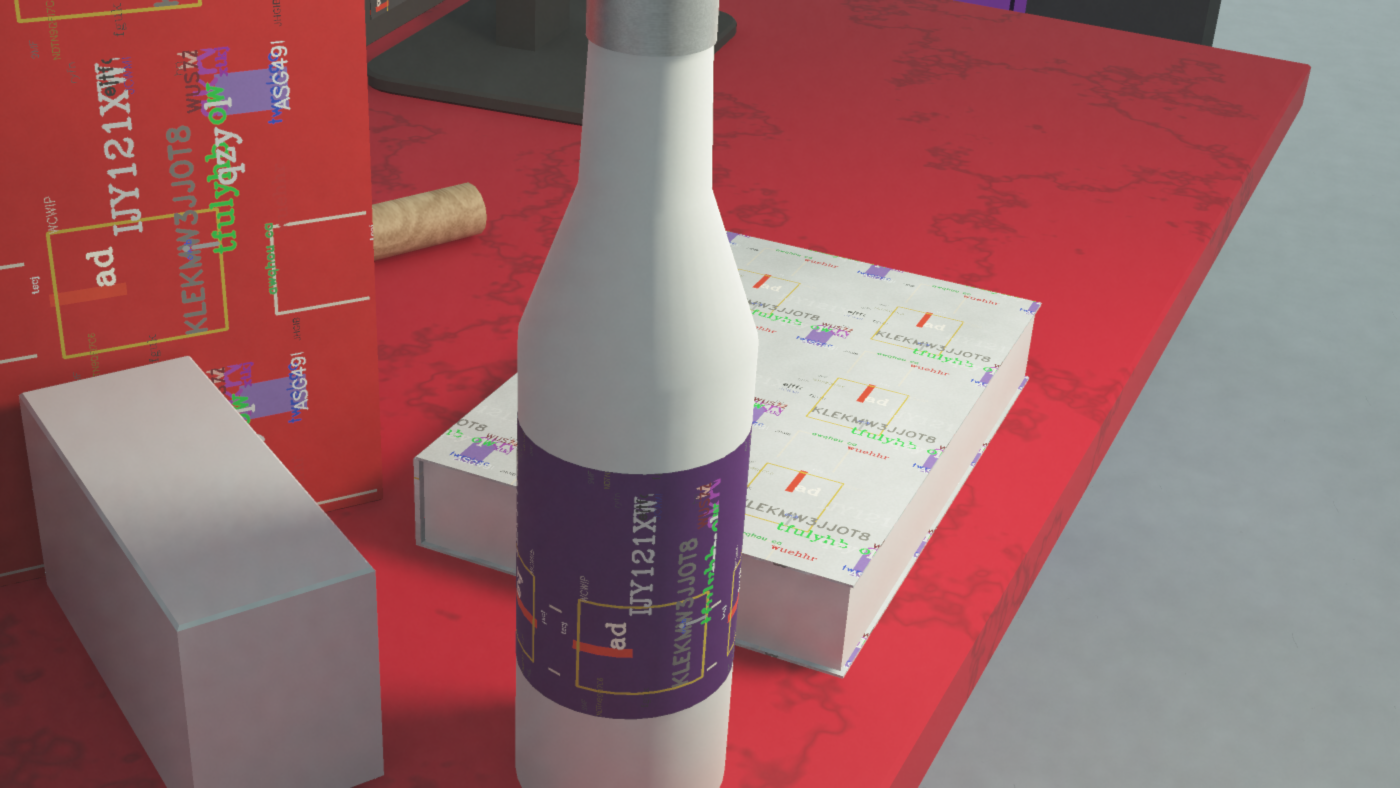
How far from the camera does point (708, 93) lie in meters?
0.401

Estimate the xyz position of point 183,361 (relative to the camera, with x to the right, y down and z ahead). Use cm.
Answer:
(-16.2, -1.0, 55.0)

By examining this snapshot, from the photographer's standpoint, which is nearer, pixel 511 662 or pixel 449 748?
pixel 449 748

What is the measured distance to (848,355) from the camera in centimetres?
65.8

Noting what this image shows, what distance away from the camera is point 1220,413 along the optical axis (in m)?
2.237

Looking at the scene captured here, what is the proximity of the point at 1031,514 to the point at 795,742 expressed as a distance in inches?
6.33

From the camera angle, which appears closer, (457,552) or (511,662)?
(511,662)

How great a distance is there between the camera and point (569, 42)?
1.056m

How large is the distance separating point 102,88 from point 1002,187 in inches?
20.72

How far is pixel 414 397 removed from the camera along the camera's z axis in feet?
2.240

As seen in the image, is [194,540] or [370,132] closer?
[194,540]

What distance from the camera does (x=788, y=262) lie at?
729 mm

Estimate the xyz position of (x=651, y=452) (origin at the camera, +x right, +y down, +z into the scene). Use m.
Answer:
(-0.012, 0.014, 0.419)

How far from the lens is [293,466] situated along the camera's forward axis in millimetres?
592

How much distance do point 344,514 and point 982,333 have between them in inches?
9.97

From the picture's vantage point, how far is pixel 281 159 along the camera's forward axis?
540 millimetres

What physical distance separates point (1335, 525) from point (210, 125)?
1.744 metres

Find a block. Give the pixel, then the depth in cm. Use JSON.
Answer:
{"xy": [205, 583], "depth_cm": 44.7}
